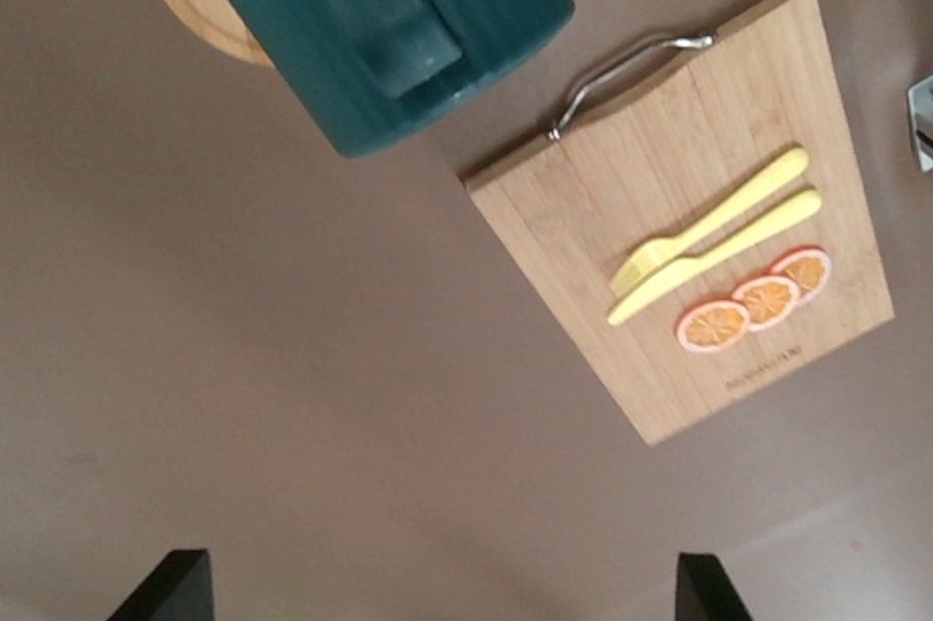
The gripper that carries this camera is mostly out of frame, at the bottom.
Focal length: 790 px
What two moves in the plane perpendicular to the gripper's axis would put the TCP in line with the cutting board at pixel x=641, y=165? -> 0.106 m right and 0.119 m up
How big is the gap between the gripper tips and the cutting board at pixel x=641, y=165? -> 0.392 m
